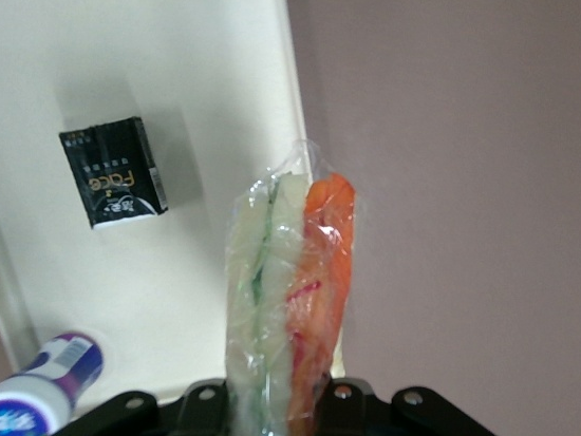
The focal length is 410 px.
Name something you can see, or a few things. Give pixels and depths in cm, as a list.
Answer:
- small black packet [113, 172]: 29.5 cm
- blue-purple label [26, 408]: 27.1 cm

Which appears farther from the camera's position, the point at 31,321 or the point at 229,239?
the point at 31,321

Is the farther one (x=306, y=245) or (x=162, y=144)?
(x=162, y=144)

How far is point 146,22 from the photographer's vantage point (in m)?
0.30

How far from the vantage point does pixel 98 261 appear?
33.7 cm

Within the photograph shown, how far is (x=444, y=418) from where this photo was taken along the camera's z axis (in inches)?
3.69

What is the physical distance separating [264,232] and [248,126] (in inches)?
8.11

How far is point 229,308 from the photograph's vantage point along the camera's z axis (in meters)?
0.13

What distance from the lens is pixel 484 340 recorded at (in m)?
0.37

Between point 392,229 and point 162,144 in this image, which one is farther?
point 392,229

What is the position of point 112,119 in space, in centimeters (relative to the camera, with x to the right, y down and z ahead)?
(-13.5, -7.5, 31.5)

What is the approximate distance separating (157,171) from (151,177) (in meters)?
0.03

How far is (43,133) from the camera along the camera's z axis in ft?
1.04

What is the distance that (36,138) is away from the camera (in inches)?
12.46

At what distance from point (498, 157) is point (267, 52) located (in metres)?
0.21

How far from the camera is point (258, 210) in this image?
135mm

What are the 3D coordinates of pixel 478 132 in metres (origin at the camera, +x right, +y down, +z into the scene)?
(0.157, -0.072, 0.331)

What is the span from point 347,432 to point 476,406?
1.226ft
